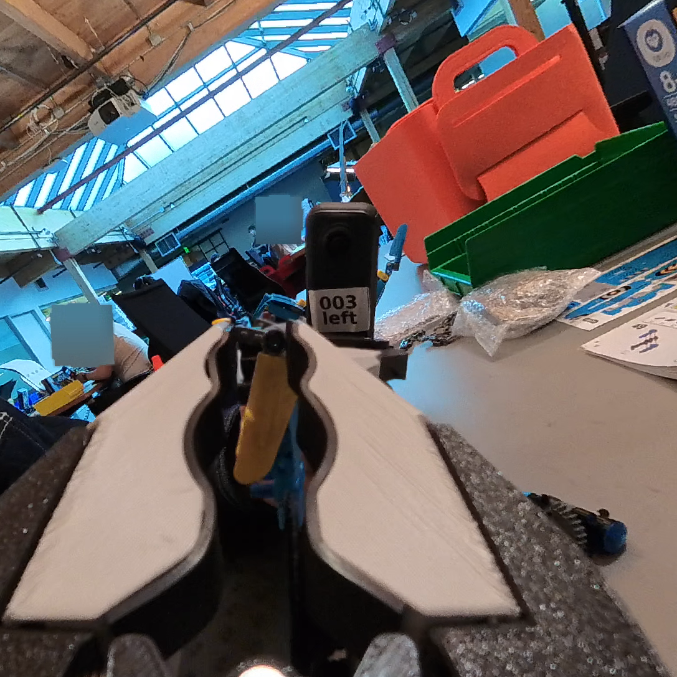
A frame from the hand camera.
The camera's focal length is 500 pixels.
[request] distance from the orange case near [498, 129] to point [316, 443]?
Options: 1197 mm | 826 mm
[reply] 826 mm
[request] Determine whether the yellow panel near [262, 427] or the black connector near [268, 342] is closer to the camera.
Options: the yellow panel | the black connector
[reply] the black connector
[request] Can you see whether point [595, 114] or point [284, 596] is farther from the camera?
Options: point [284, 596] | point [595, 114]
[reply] point [595, 114]
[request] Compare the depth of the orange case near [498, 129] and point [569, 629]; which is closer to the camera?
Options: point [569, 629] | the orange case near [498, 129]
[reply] point [569, 629]
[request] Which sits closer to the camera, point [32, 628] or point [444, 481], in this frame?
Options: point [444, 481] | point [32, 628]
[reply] point [32, 628]
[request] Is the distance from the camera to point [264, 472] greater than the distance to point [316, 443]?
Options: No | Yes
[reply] Yes
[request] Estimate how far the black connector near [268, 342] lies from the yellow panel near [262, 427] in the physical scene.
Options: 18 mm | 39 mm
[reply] 39 mm
